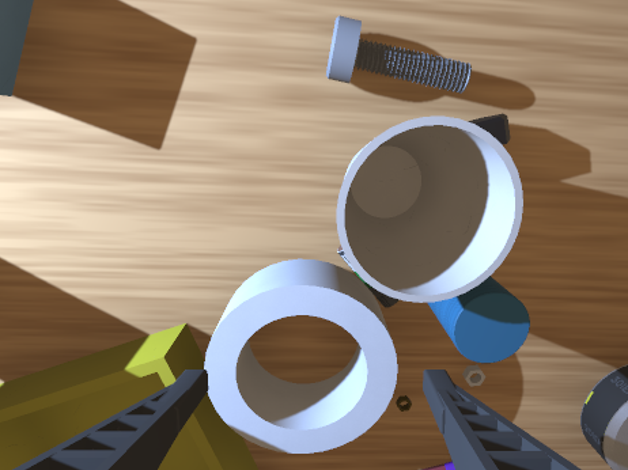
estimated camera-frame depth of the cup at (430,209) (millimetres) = 232
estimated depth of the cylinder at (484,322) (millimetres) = 184
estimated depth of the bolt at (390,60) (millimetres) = 220
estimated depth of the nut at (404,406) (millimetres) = 294
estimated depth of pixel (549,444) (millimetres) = 305
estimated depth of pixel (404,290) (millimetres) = 165
